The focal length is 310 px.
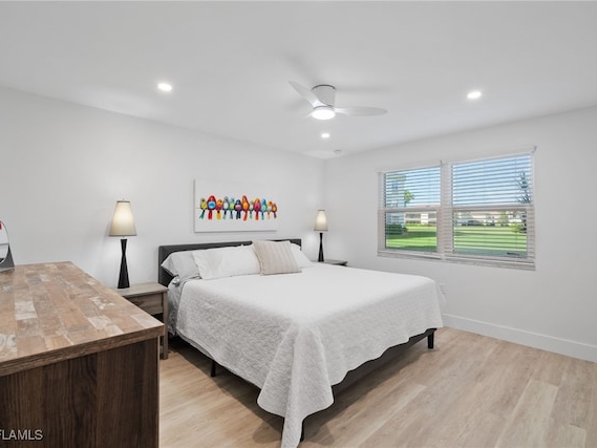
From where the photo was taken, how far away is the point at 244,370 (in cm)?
214

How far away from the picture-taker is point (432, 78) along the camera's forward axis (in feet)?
7.81

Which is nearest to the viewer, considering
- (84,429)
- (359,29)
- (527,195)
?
(84,429)

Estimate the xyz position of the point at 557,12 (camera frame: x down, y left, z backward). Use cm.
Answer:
(-113, -138, -163)

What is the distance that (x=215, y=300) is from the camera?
254cm

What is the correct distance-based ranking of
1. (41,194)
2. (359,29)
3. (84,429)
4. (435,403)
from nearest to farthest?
(84,429) → (359,29) → (435,403) → (41,194)

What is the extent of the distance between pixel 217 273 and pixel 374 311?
1.65 m

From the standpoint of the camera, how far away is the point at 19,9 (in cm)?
171

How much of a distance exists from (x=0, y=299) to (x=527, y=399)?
318 cm

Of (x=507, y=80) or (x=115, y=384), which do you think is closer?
(x=115, y=384)

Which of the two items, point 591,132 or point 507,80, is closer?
point 507,80

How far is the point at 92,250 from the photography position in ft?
10.1

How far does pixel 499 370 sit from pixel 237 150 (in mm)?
3741

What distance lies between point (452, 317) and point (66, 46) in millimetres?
4475

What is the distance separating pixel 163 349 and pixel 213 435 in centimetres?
131

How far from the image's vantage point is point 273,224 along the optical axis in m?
4.53

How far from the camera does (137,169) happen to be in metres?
3.35

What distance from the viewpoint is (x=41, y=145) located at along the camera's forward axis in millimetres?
2815

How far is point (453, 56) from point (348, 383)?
2322 mm

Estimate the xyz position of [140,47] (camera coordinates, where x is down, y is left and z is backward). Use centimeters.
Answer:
(-114, 102, -204)

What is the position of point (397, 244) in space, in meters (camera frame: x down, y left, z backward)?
(0.30, -1.43, -4.48)

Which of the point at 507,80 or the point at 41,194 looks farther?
the point at 41,194

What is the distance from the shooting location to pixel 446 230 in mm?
3955
